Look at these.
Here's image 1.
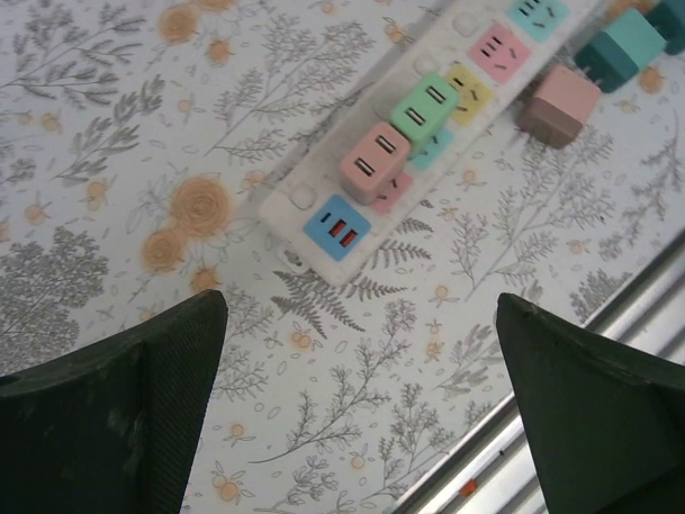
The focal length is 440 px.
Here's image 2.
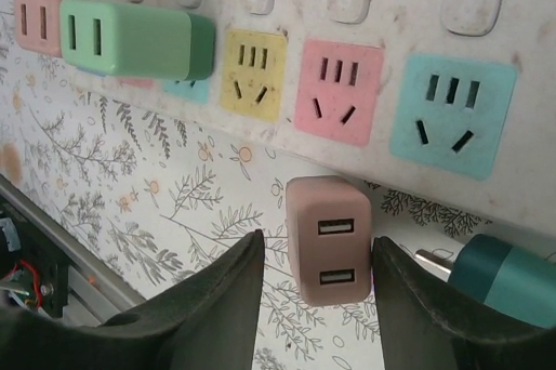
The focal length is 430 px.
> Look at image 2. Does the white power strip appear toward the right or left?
right
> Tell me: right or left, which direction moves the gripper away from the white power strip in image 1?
left
